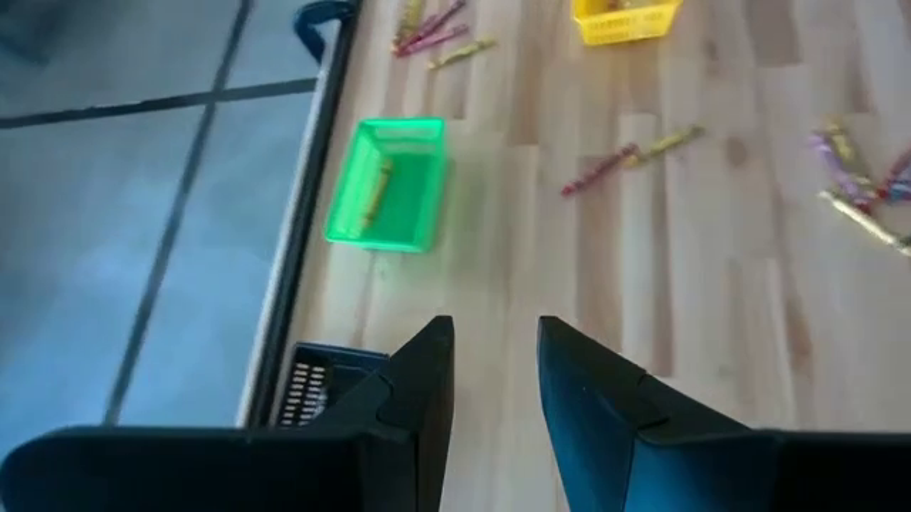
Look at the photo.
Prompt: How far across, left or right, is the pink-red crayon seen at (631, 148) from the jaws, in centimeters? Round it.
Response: 17 to the right

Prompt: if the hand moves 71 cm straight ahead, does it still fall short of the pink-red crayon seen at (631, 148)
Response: No.

